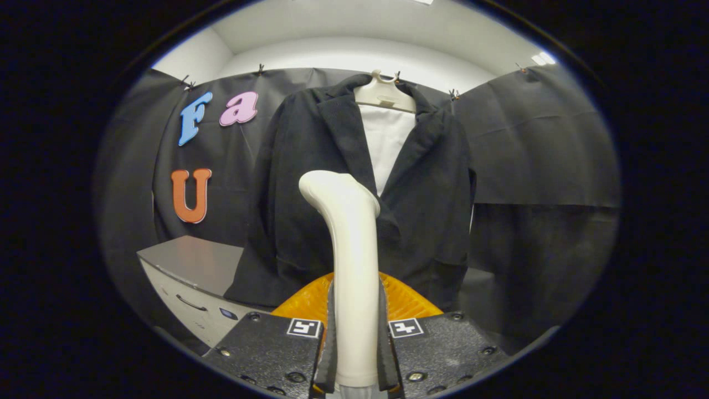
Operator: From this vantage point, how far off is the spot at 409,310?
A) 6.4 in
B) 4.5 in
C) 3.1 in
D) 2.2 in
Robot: C
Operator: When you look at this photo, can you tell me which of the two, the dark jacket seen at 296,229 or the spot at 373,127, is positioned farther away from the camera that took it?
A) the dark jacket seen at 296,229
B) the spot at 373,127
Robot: B
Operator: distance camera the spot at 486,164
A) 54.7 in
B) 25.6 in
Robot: B
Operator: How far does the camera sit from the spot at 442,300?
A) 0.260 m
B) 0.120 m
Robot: A
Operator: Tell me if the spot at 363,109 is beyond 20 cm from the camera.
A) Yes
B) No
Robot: A
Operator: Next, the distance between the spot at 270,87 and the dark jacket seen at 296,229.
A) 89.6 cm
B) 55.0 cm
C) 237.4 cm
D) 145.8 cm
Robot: A
